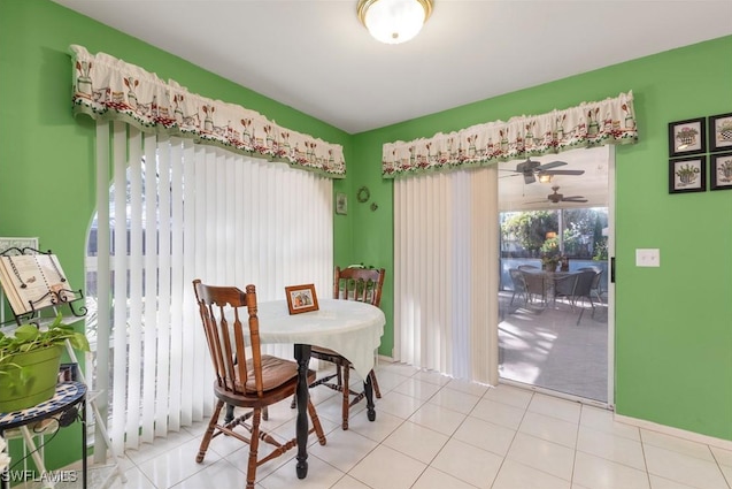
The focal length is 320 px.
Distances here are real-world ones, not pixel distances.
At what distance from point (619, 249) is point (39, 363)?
324cm

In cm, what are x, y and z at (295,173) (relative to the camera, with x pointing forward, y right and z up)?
(302, -67, 68)

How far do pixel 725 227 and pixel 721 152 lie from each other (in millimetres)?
465

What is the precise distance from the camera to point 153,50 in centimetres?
205

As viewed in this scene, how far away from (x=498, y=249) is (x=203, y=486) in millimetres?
2663

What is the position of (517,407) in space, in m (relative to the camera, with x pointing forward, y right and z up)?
(2.46, 1.18, -1.27)

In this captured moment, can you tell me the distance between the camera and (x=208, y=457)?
6.13 ft

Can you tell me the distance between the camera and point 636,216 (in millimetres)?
2228

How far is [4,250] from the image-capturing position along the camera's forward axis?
4.86 ft

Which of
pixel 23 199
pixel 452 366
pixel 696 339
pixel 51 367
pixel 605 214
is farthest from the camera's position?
pixel 452 366

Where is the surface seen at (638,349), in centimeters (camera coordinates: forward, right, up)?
(222, 191, -73)

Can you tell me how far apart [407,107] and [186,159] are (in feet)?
6.44

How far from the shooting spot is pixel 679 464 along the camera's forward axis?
1.82 metres

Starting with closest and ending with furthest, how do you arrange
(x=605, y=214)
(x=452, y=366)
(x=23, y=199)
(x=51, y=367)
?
(x=51, y=367) < (x=23, y=199) < (x=605, y=214) < (x=452, y=366)

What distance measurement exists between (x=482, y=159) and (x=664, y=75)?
1249 mm

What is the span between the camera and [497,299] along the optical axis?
283 centimetres

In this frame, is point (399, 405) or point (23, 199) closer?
point (23, 199)

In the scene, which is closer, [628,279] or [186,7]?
[186,7]

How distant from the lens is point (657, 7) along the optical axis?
173 cm

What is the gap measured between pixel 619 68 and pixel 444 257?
1929mm

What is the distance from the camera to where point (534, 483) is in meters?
1.67

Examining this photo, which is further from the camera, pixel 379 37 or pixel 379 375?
pixel 379 375

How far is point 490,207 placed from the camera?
281 cm
